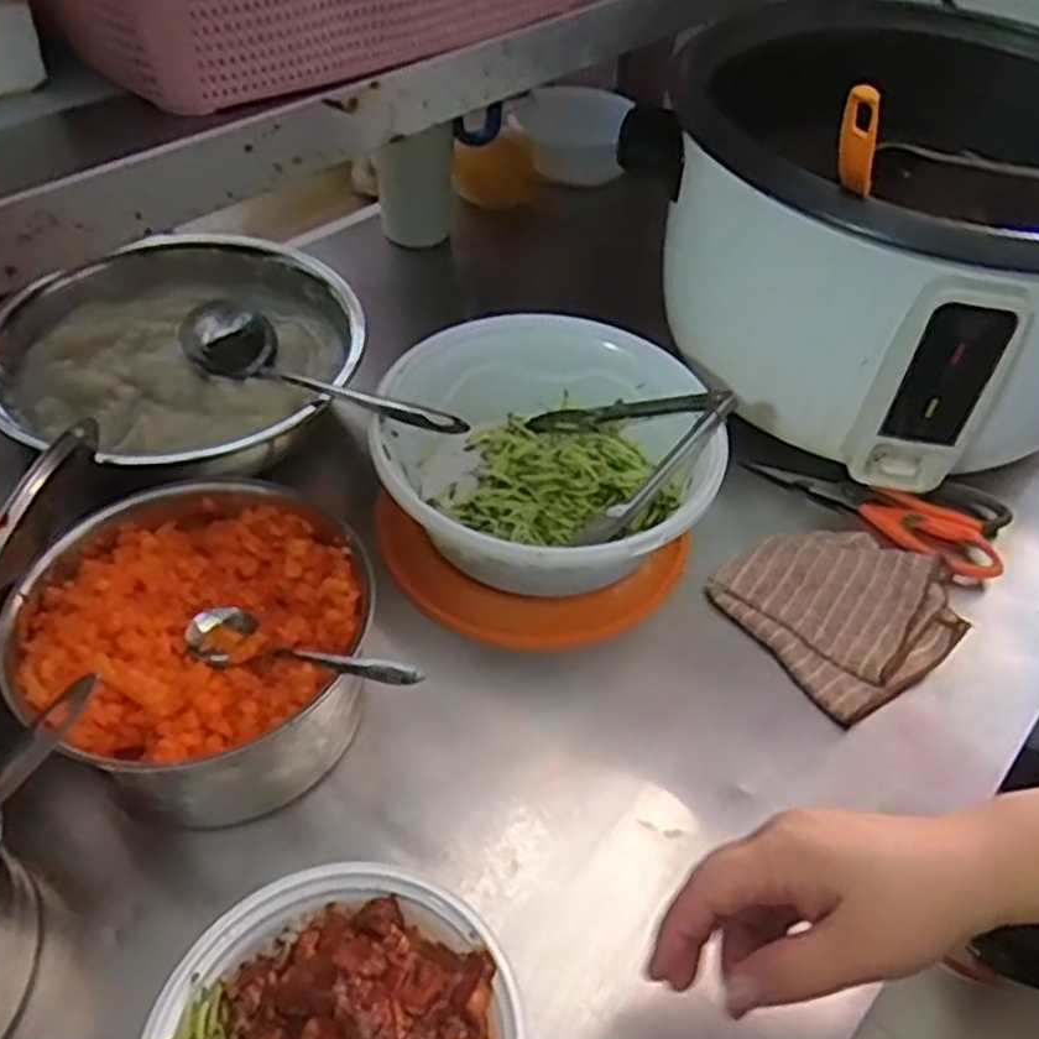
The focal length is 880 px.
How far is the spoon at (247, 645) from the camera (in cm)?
47.5
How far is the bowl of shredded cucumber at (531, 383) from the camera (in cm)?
64.2
